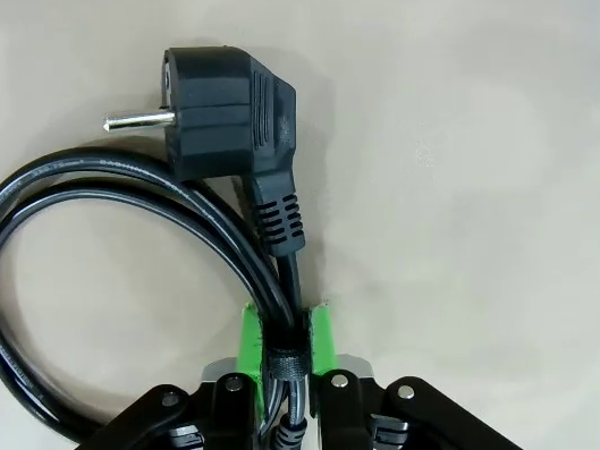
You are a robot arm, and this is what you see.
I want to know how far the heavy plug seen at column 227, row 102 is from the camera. 4 inches
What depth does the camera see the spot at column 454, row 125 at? 5 inches
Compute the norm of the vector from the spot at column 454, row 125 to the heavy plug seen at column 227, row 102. 3 inches
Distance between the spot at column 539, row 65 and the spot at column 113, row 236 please 7 inches
